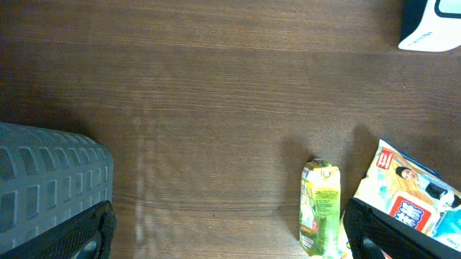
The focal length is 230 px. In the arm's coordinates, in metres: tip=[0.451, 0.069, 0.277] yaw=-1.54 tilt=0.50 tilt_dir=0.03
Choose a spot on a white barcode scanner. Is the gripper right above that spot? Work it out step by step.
White barcode scanner: pixel (431, 24)
Spot straight below the gripper: (231, 158)
Error right in the picture ≈ 0.285 m
Error up in the picture ≈ 0.200 m
Picture right, in the arm's axes = (cos(yaw), sin(yaw)) = (cos(-1.54), sin(-1.54)) = (0.031, -1.000)
Picture up, in the arm's axes = (-sin(yaw), cos(yaw)) = (1.000, 0.031)
Move = error right × picture right + error up × picture up = 0.285 × (0.031, -1.000) + 0.200 × (1.000, 0.031) = (0.209, -0.279) m
Goal = tip + move = (0.451, 0.069) + (0.209, -0.279) = (0.660, -0.210) m
Length of the move = √(0.209² + (-0.279)²) = 0.349 m
Lined up (within 0.02 m)? 0.349 ≥ 0.02, so no
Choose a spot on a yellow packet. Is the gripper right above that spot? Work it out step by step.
Yellow packet: pixel (320, 183)
Spot straight below the gripper: (231, 158)
Error right in the picture ≈ 0.128 m
Error up in the picture ≈ -0.030 m
Picture right, in the arm's axes = (cos(yaw), sin(yaw)) = (cos(-1.54), sin(-1.54)) = (0.031, -1.000)
Picture up, in the arm's axes = (-sin(yaw), cos(yaw)) = (1.000, 0.031)
Move = error right × picture right + error up × picture up = 0.128 × (0.031, -1.000) + (-0.030) × (1.000, 0.031) = (-0.026, -0.129) m
Goal = tip + move = (0.451, 0.069) + (-0.026, -0.129) = (0.425, -0.060) m
Length of the move = √((-0.026)² + (-0.129)²) = 0.132 m
Lined up (within 0.02 m)? 0.132 ≥ 0.02, so no
